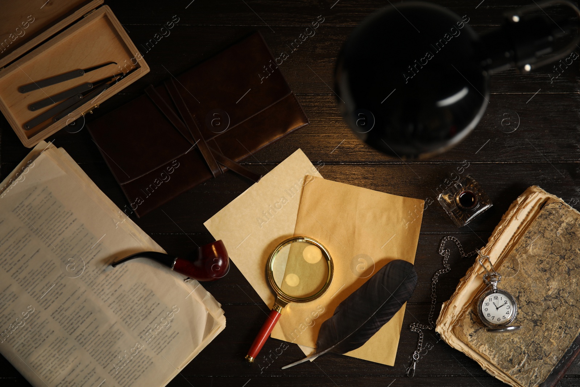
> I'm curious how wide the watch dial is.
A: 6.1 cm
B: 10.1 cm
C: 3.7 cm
C
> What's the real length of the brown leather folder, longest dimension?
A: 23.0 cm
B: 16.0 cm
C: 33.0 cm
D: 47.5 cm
A
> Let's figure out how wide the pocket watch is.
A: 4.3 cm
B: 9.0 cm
A
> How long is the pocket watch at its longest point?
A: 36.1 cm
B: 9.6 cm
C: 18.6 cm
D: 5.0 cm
B
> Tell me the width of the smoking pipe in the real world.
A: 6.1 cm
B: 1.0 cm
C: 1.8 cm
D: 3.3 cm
D
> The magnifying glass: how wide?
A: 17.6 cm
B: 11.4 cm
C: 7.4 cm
C
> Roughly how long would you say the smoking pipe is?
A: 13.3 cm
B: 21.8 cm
A
